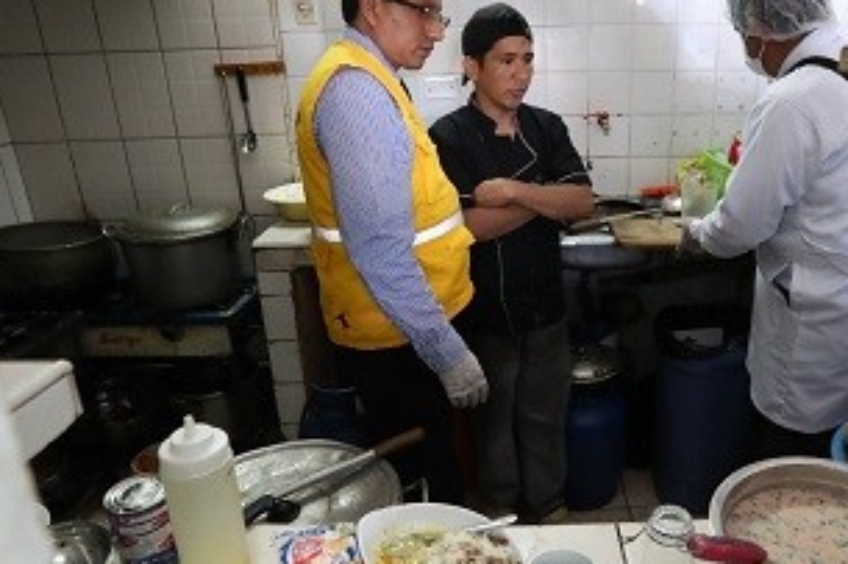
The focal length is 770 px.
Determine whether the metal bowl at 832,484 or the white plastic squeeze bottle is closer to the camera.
white plastic squeeze bottle
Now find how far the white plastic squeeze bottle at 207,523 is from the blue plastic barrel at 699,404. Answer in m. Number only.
1.782
